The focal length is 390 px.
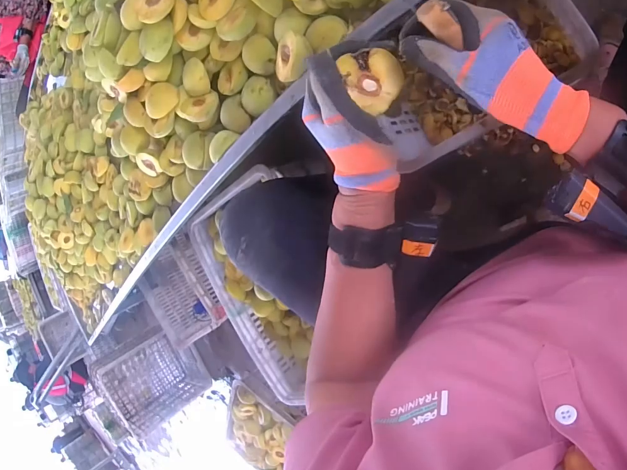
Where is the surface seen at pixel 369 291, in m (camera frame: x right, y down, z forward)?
(0.051, 0.053, 0.358)

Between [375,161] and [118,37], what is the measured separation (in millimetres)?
519

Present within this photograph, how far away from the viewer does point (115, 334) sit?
2.555m

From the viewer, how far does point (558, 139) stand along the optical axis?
228 millimetres

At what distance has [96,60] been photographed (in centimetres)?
54.6

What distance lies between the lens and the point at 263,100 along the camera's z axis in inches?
19.71

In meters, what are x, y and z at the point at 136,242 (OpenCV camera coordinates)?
(-0.408, 0.020, 0.819)

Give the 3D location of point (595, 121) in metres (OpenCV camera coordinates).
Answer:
(0.189, -0.080, 0.206)

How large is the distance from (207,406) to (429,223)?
2.250m

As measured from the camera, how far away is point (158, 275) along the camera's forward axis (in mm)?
1371

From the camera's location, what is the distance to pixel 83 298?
4.686ft

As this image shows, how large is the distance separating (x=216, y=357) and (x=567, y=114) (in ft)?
5.878

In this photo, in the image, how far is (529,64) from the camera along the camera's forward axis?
0.725 feet

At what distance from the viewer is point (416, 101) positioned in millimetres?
681

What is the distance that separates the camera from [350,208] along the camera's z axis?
0.340 metres

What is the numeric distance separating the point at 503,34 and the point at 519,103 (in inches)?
2.09
